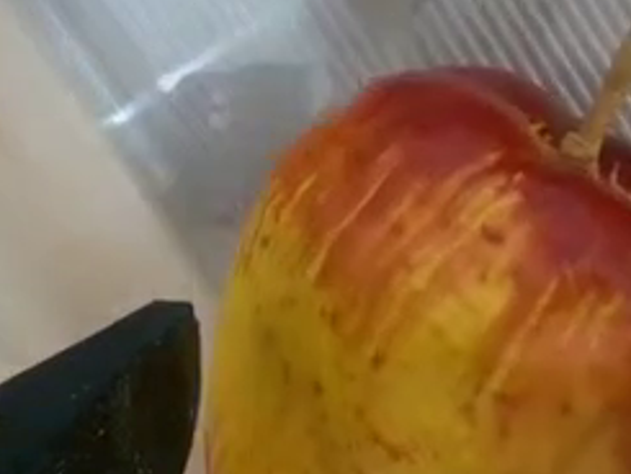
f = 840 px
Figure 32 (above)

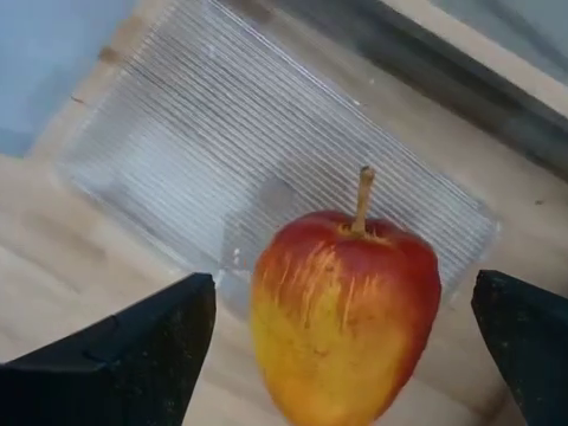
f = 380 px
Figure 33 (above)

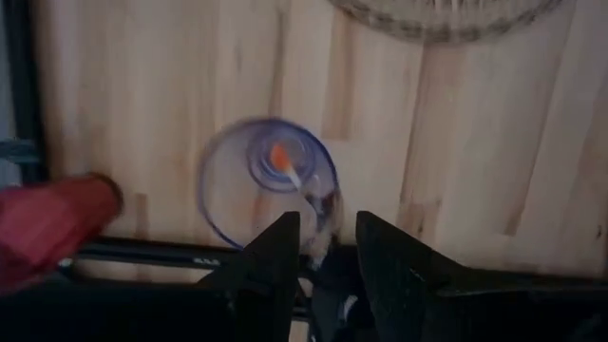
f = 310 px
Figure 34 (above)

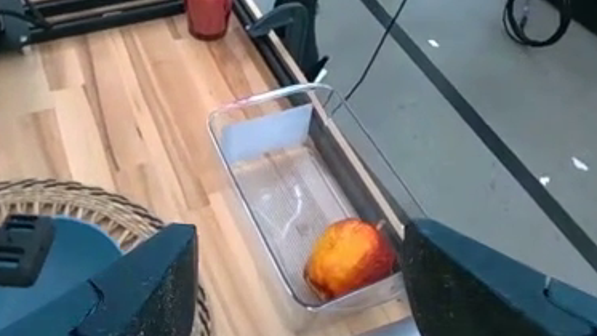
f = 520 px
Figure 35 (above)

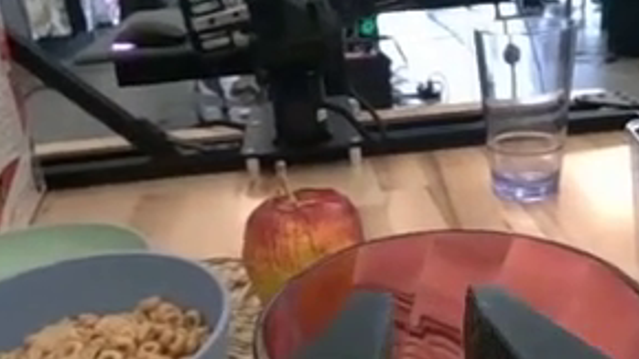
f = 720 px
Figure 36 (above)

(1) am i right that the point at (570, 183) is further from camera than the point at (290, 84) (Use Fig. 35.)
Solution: yep
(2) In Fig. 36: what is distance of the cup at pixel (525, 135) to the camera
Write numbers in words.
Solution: five hundred ninety-three millimetres
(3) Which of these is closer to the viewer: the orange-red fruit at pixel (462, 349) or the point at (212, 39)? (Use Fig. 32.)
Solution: the orange-red fruit at pixel (462, 349)
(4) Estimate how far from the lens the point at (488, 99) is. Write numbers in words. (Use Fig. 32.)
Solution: ninety-nine millimetres
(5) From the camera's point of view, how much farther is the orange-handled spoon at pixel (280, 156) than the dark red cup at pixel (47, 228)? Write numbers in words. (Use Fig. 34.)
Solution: eighty-six millimetres
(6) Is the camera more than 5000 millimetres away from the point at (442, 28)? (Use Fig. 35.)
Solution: nope
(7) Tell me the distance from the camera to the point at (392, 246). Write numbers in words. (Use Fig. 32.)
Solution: ninety millimetres
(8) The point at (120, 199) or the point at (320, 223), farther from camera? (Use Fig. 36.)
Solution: the point at (120, 199)
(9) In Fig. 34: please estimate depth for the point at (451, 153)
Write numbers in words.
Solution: three hundred twenty-six millimetres
